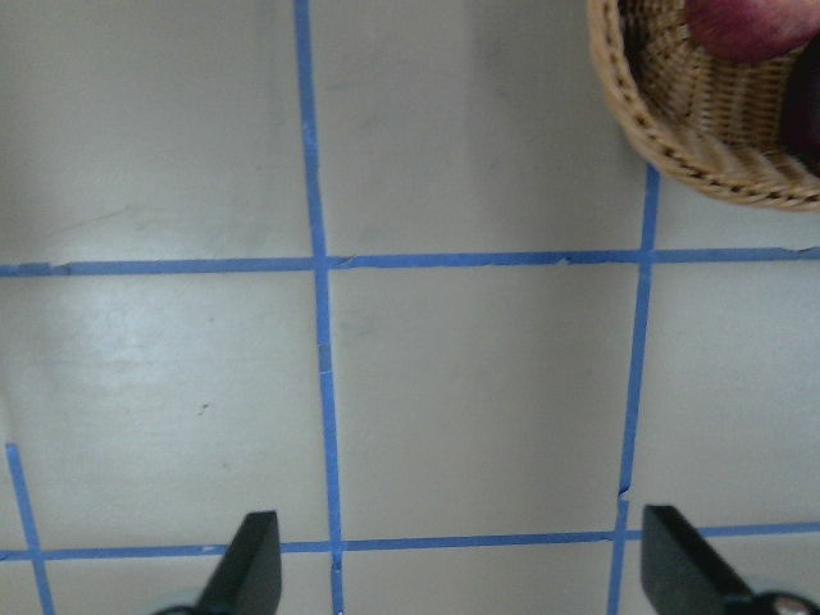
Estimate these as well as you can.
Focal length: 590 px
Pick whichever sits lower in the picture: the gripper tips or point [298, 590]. point [298, 590]
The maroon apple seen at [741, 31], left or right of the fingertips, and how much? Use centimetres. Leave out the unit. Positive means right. 19.3
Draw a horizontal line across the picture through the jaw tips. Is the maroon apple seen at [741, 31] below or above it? above
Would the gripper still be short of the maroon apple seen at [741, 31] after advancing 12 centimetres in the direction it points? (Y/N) Y
